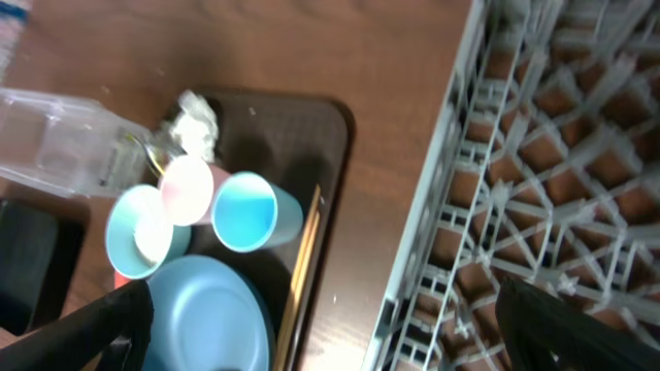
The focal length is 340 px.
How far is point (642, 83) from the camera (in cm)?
28.7
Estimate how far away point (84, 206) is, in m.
0.554
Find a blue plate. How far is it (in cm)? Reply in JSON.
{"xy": [211, 331], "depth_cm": 41.4}
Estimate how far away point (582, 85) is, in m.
0.311
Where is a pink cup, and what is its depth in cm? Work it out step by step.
Position in the image: (193, 178)
Opposite edges: (175, 225), (201, 160)
Span in the image = sqrt((201 - 175)^2 + (225 - 160)^2) = 70 px
True span: about 7.6 cm
Distance from the camera = focal length * true span / span in the image = 340 * 7.6 / 70 = 36.9 cm
